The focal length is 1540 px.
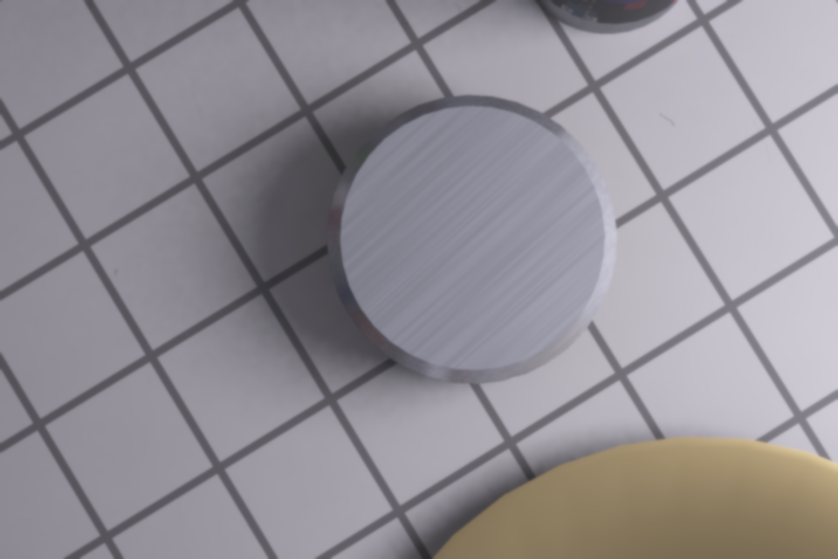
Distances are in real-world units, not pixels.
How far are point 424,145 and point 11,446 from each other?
160mm

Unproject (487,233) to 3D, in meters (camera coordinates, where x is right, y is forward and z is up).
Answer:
(0.020, 0.446, 0.013)

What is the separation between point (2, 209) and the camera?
1.576 ft

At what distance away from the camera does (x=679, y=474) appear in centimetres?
46.4

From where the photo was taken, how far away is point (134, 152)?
482 mm

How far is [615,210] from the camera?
48.2 cm

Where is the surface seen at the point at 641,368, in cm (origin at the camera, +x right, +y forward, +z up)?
(6.9, 48.0, -2.8)

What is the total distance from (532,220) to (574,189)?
1.5 centimetres

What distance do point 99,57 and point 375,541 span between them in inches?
6.87

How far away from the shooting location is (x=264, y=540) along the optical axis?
1.560ft

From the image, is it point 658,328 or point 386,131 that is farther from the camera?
point 658,328

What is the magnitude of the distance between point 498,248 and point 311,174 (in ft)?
0.235

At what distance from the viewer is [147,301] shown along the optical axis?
0.479 metres

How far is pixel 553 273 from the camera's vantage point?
0.446 m

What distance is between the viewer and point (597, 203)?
447 millimetres

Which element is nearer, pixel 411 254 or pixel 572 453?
pixel 411 254

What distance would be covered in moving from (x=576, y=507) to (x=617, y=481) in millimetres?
15

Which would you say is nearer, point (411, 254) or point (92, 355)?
point (411, 254)

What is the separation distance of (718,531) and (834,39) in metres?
0.159

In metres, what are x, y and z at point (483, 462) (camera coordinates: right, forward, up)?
(0.020, 0.478, -0.057)

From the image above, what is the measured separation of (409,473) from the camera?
1.565 feet
